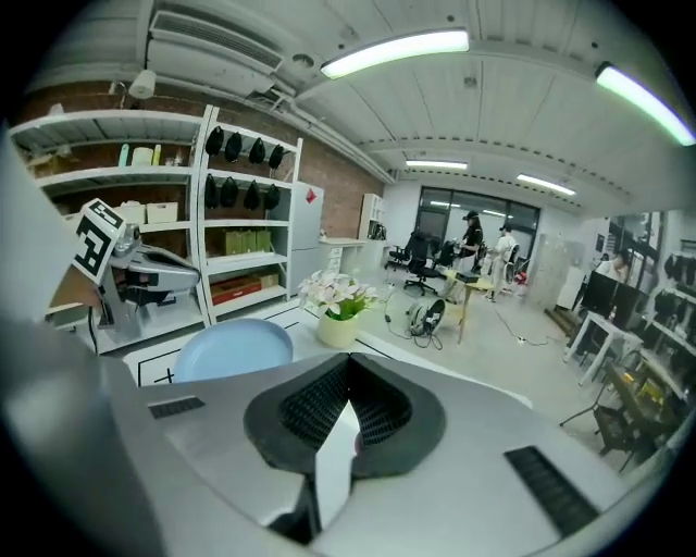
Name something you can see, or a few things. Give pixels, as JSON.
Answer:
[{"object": "blue plate", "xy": [234, 349]}]

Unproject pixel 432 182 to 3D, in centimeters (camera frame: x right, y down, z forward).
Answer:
(243.2, -266.0, 416.9)

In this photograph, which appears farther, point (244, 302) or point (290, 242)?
point (290, 242)

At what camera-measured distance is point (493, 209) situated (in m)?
3.508

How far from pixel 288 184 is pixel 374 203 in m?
2.986

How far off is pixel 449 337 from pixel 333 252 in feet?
7.182

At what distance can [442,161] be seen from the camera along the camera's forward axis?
8.403ft

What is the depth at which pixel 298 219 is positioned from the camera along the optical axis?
1.984m

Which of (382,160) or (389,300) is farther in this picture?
(382,160)

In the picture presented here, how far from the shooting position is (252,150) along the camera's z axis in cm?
119.9

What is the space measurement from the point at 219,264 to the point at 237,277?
611 millimetres

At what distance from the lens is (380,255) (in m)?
4.360

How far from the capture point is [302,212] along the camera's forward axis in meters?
2.005

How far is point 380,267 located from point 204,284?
4.037m

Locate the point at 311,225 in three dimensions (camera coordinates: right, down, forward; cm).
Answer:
(-51.6, -65.4, 219.4)

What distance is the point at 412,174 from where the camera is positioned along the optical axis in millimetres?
4373

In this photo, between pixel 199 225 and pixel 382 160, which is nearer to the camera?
pixel 199 225

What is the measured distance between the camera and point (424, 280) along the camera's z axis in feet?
10.421
